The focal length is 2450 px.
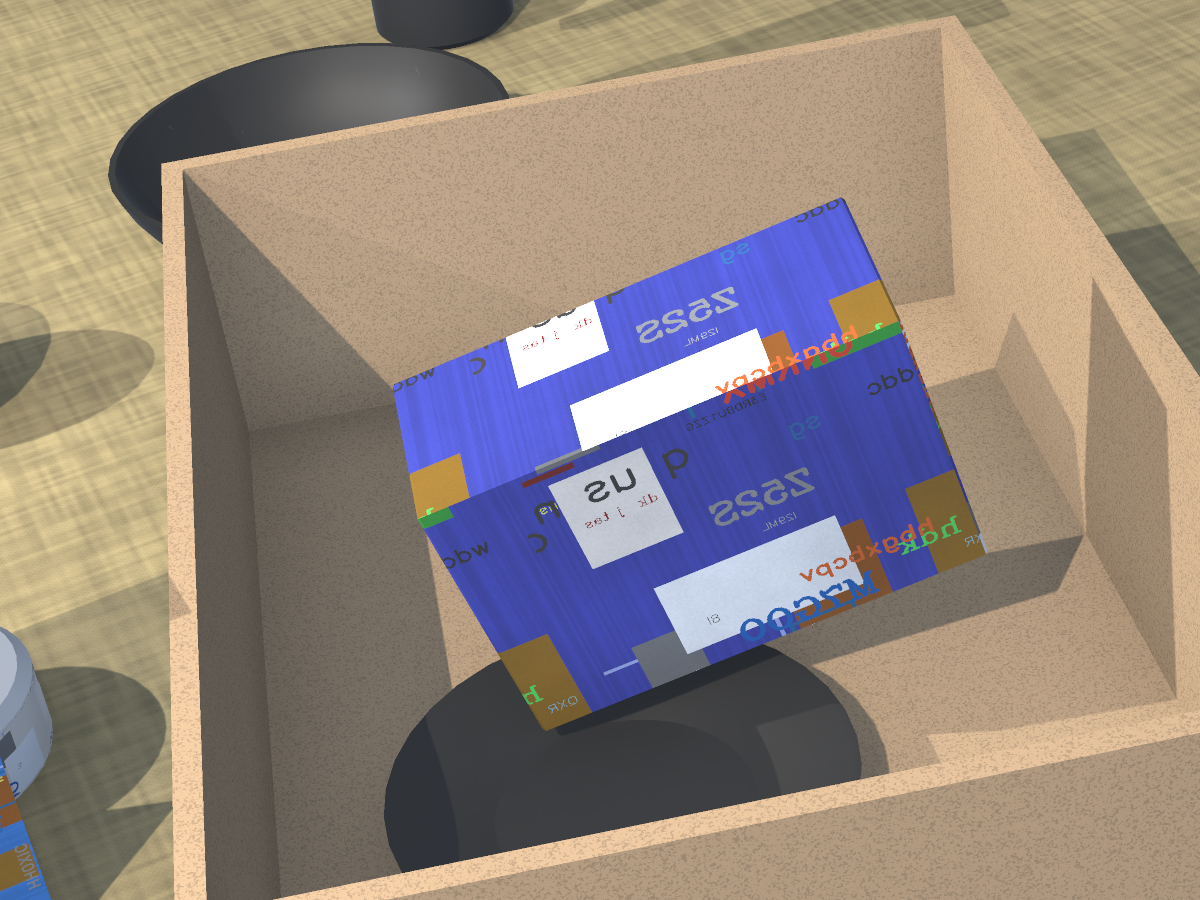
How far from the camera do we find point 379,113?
3.696ft

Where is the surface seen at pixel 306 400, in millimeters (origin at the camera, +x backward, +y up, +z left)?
(-957, 19, 115)

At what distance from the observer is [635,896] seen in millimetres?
587

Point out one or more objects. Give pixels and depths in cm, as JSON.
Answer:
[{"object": "box", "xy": [686, 467], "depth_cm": 71.6}]

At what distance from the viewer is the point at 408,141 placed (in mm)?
902

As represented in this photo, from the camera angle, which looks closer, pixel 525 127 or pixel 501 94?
pixel 525 127

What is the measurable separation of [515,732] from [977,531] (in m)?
0.160

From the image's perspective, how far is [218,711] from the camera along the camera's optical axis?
2.232 ft

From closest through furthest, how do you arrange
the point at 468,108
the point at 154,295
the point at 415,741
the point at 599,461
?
the point at 599,461 → the point at 415,741 → the point at 468,108 → the point at 154,295

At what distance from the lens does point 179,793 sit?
0.615m

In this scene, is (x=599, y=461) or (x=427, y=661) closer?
(x=599, y=461)

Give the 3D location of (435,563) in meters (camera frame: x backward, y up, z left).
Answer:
(-0.875, -0.041, 0.059)

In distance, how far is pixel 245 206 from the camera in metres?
0.907

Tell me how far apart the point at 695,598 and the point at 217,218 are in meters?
0.267

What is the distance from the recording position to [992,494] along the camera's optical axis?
34.13 inches

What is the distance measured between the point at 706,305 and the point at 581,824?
163 millimetres

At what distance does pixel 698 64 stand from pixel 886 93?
0.073 meters

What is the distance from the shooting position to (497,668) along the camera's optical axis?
0.796 metres
